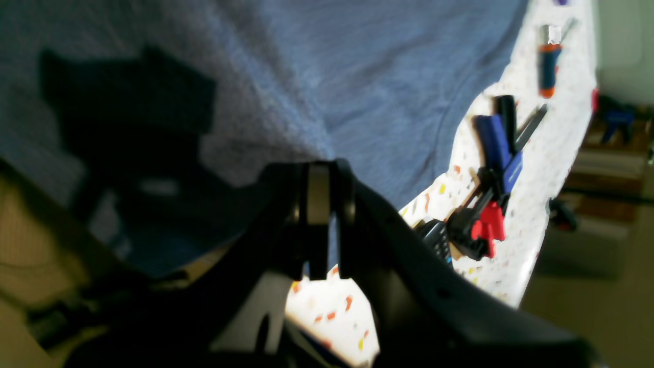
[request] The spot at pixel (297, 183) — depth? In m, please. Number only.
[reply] 0.096
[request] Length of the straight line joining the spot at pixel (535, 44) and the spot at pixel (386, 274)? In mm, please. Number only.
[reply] 457
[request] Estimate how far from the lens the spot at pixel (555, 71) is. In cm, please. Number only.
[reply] 39.5
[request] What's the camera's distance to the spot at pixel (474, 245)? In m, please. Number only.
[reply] 0.323
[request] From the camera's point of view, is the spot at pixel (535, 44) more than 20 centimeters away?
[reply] yes
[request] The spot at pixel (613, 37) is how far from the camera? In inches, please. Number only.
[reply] 21.5
